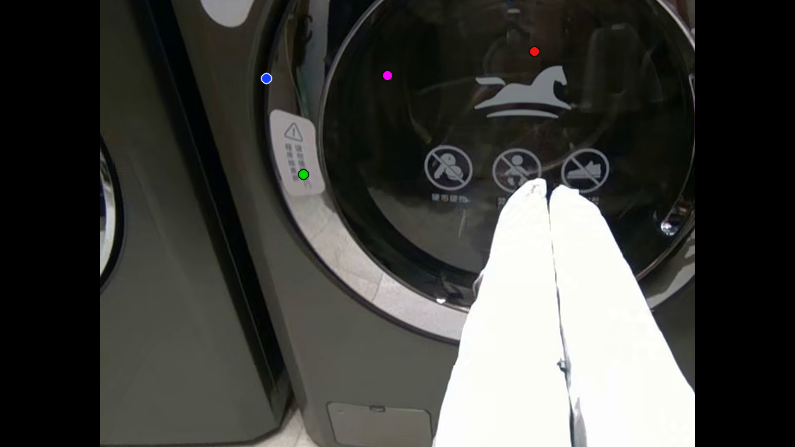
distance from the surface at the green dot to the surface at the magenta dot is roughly 15 centimetres
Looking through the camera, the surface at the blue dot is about 60 centimetres away.
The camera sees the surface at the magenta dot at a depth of 58 centimetres.
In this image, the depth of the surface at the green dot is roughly 65 centimetres.
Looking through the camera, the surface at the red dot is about 54 centimetres away.
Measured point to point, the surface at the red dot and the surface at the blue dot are 27 centimetres apart.
